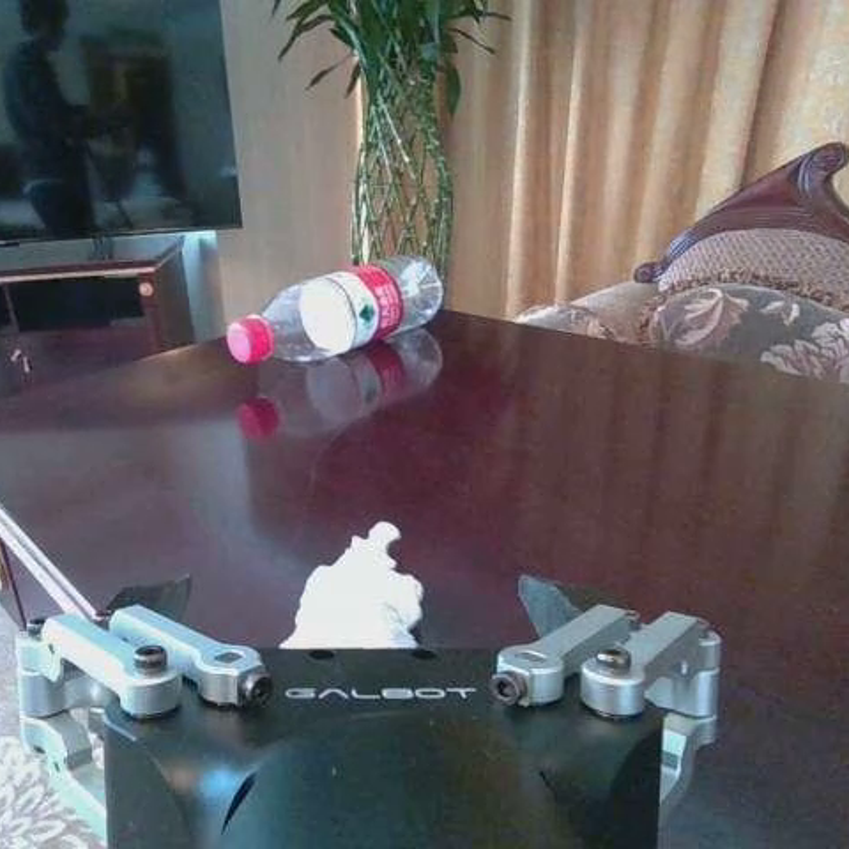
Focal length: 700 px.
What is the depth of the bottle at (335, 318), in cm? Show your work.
Actual size ≈ 5.9 cm
Edge pixels: (322, 276), (346, 349)
Size in the image = √((346 − 322)² + (349 − 276)²) = 77 px
Distance from the camera = focal length × actual size ÷ size in the image = 700 × 5.9 ÷ 77 = 53.6 cm
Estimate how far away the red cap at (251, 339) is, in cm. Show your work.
Actual size ≈ 3.3 cm
Edge pixels: (229, 347), (271, 333)
Size in the image = √((271 − 229)² + (347 − 333)²) = 44 px
Distance from the camera = focal length × actual size ÷ size in the image = 700 × 3.3 ÷ 44 = 52.5 cm
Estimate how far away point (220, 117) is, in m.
2.176
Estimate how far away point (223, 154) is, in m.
2.219
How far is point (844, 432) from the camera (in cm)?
37.8
